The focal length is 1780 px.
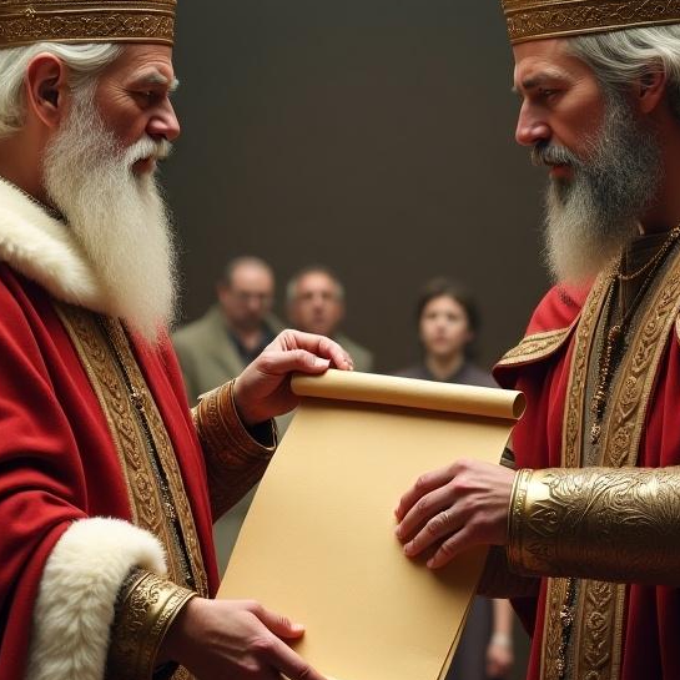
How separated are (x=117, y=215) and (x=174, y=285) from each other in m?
0.28

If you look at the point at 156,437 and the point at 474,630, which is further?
the point at 474,630

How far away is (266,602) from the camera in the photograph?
8.15 ft

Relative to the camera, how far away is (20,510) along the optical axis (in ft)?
7.81

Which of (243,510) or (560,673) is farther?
(243,510)

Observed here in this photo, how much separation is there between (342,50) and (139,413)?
7590 millimetres

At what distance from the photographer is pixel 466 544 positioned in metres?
2.35

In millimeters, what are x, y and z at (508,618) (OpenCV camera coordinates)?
(643, 1062, 6760)

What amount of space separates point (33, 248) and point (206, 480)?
63 centimetres

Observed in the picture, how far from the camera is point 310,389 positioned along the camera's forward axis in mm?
2710

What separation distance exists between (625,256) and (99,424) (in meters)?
0.86

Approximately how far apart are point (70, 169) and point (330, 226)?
23.8ft

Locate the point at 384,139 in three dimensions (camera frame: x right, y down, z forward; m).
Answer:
(0.25, -1.13, 10.10)

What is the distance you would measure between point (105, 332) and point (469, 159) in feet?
24.2

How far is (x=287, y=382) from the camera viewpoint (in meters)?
2.98

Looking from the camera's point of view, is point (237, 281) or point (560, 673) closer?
point (560, 673)

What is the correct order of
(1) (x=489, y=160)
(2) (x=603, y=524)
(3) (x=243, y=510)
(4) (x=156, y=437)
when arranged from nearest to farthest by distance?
(2) (x=603, y=524) → (4) (x=156, y=437) → (3) (x=243, y=510) → (1) (x=489, y=160)

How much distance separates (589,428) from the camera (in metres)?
2.68

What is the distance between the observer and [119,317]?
9.39 feet

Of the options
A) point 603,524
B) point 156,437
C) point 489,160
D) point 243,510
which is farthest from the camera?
point 489,160

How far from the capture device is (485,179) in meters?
10.0

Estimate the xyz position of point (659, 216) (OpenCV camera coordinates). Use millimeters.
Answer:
(490, -189, 2737)

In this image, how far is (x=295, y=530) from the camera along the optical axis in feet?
8.34
